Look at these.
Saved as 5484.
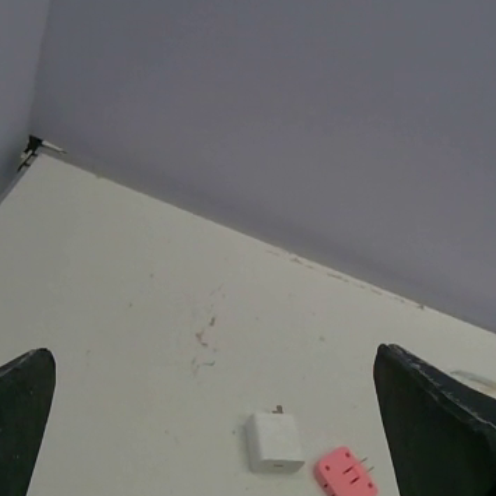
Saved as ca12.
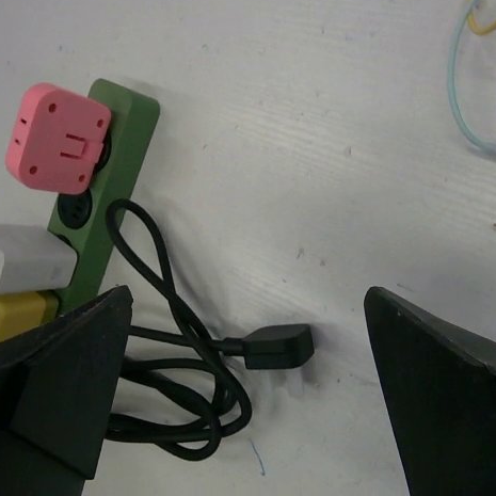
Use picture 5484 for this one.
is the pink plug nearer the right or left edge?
right

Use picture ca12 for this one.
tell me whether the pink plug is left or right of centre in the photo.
left

